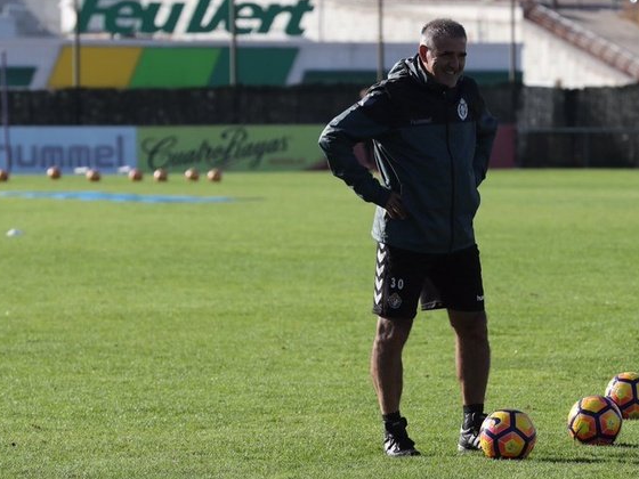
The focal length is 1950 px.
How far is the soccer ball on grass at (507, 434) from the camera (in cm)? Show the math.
Edge pixels: (478, 434), (536, 434)
Real span ≈ 29.4 cm
Span in the image = 536 - 478 = 58 px
Depth = focal length * real span / span in the image = 1950 * 29.4 / 58 = 988.4 cm
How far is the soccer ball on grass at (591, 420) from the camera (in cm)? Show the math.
Edge pixels: (566, 420), (623, 420)
Real span ≈ 30.3 cm
Span in the image = 623 - 566 = 57 px
Depth = focal length * real span / span in the image = 1950 * 30.3 / 57 = 1036.6 cm
